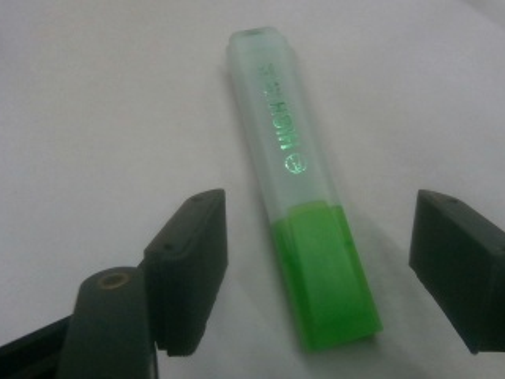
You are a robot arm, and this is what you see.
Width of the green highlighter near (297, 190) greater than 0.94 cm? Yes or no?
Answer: yes
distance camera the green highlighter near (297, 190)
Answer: The depth is 109 mm.
